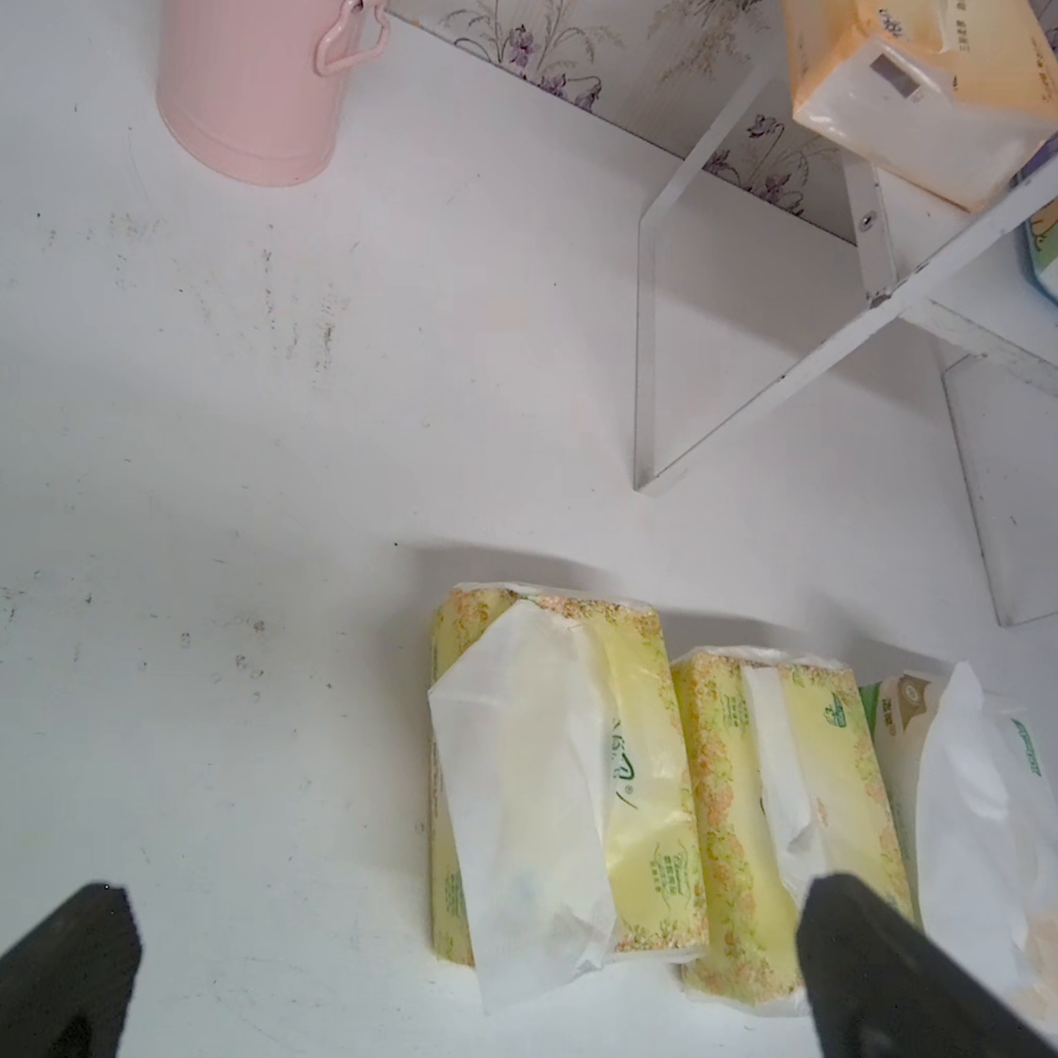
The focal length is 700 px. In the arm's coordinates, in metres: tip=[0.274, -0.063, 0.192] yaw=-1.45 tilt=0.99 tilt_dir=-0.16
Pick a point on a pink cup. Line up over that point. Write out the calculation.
Pink cup: pixel (268, 0)
Spot straight below the gripper: (270, 899)
Error right in the picture: about -0.054 m
Error up in the picture: about 0.308 m
Picture right, in the arm's axes = (cos(yaw), sin(yaw)) = (cos(-1.45), sin(-1.45)) = (0.121, -0.993)
Picture up, in the arm's axes = (-sin(yaw), cos(yaw)) = (0.993, 0.121)
Move = error right * picture right + error up * picture up = -0.054 * (0.121, -0.993) + 0.308 * (0.993, 0.121) = (0.299, 0.091) m
Goal = tip + move = (0.274, -0.063) + (0.299, 0.091) = (0.573, 0.028) m
Length of the move = sqrt(0.299^2 + 0.091^2) = 0.313 m
Lined up before the move (within 0.02 m)? 0.313 >= 0.02, so no
